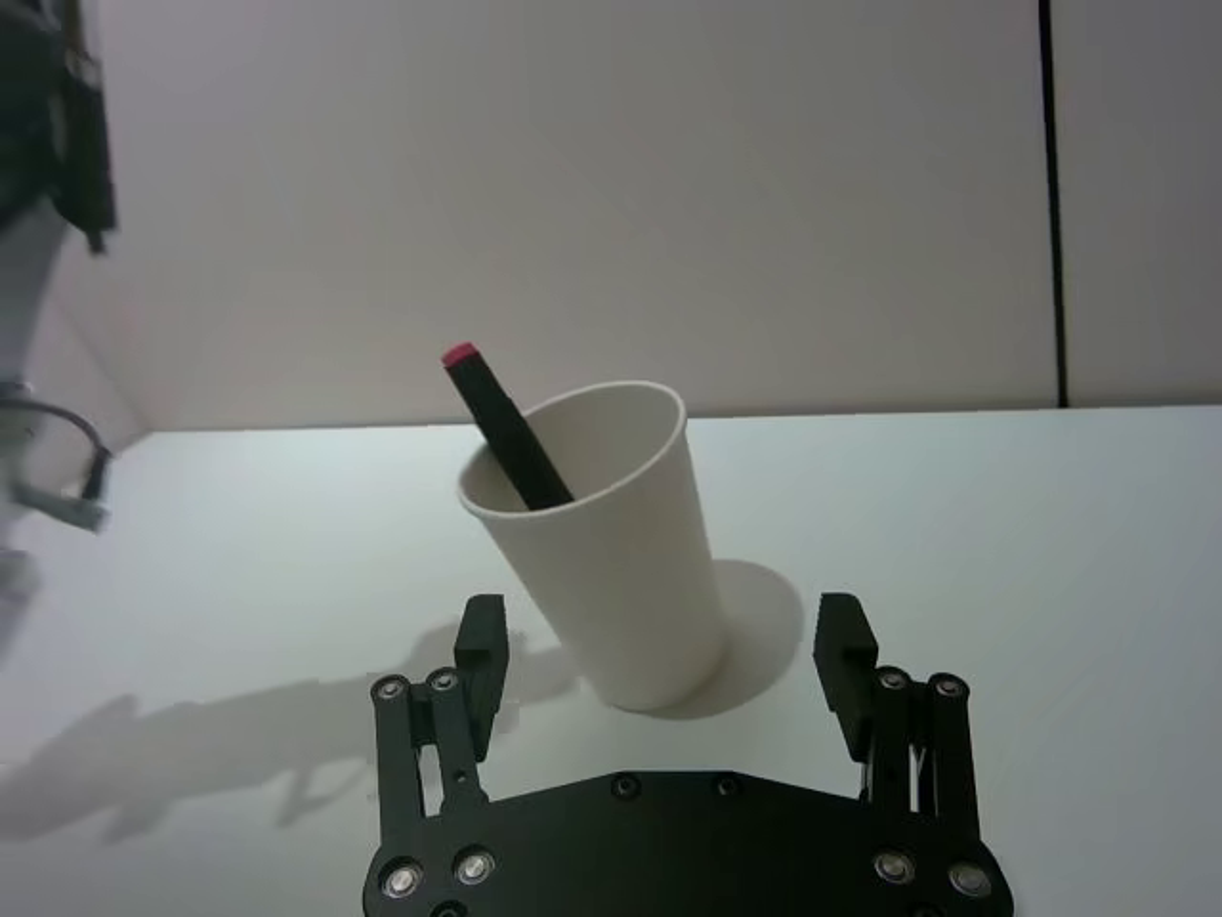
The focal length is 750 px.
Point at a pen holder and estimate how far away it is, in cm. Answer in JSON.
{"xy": [602, 547], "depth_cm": 24.9}
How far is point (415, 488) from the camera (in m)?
0.550
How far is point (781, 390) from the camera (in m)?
0.462
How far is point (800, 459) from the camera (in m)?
0.423
